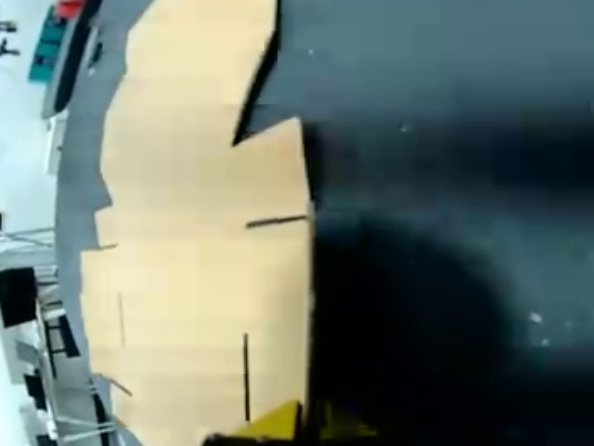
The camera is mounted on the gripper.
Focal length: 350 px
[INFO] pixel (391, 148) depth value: 11.0 centimeters
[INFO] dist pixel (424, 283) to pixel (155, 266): 18.0 centimeters
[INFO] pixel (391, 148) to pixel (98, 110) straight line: 42.8 centimeters
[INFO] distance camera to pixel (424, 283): 9.9 centimeters
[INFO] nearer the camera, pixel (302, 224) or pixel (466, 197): Pixel (466, 197)
